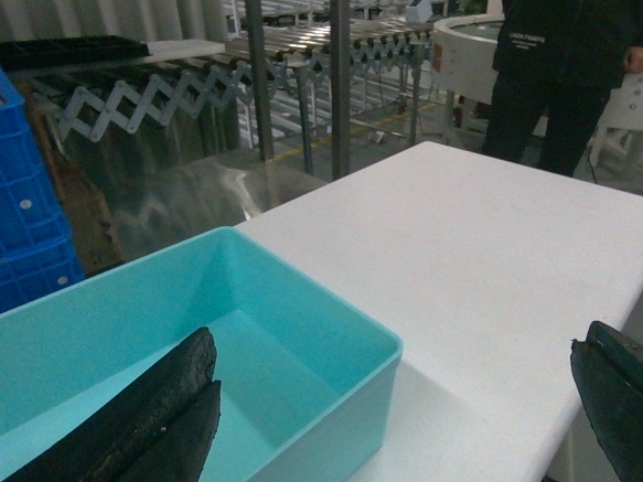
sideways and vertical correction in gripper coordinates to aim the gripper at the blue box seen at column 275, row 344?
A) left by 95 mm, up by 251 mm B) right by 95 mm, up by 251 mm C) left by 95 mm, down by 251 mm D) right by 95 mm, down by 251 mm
C)

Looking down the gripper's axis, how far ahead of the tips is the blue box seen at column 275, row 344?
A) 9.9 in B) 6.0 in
A)

